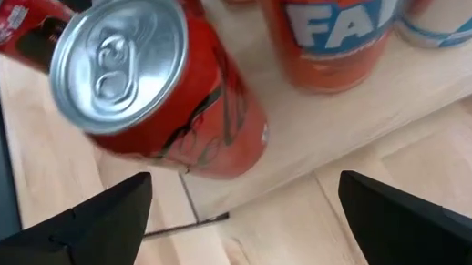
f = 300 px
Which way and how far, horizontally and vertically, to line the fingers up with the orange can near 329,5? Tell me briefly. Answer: 3 cm right and 6 cm up should do it.
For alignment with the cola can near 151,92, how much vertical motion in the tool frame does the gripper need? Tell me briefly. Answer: Move 4 cm up.
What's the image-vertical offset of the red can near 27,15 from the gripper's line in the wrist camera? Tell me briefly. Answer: Should be 6 cm up.
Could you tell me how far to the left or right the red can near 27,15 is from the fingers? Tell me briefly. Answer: 15 cm left, roughly.
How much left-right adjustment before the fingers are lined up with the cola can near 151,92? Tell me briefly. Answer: It comes to 3 cm left.
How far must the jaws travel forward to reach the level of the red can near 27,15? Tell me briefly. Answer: Roughly 14 cm ahead of the tips.
